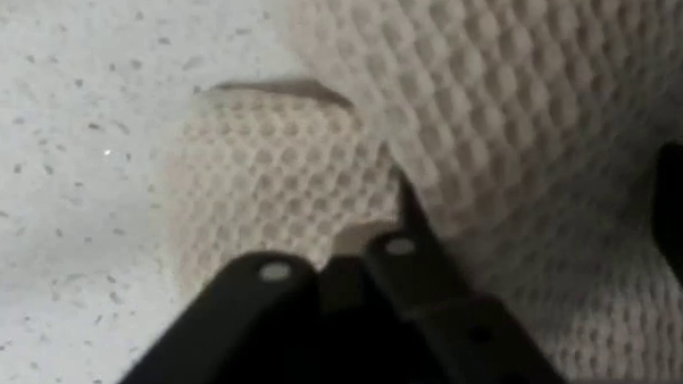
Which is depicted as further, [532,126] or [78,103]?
[78,103]

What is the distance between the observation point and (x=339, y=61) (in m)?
0.139

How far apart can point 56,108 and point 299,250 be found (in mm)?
71

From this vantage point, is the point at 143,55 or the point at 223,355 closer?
the point at 223,355

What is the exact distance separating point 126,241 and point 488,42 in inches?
5.26

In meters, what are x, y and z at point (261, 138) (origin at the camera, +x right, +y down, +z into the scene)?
(-0.018, -0.012, 0.188)

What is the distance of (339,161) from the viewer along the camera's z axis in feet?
0.583

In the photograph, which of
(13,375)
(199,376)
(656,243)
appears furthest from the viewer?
(13,375)

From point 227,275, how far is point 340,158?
6.1 centimetres

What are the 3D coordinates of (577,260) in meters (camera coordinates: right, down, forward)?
(0.045, 0.013, 0.158)

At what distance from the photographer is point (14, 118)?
20.8 cm

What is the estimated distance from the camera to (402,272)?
121 mm

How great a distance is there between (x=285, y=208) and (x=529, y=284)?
0.193ft

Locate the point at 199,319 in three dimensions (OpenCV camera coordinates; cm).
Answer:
(-1.8, 1.6, 11.2)

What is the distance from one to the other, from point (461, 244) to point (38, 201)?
0.427 feet

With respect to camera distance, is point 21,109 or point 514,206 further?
point 21,109

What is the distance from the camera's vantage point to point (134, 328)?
0.818 ft

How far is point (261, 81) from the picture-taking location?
0.196 m

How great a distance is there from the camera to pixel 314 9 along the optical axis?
14.0cm

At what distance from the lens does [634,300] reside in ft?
0.561

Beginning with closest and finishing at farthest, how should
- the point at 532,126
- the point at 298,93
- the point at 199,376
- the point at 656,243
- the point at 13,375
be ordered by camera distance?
1. the point at 199,376
2. the point at 532,126
3. the point at 656,243
4. the point at 298,93
5. the point at 13,375

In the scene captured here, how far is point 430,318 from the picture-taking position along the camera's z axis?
0.334 feet

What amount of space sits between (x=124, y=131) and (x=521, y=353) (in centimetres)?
13.9
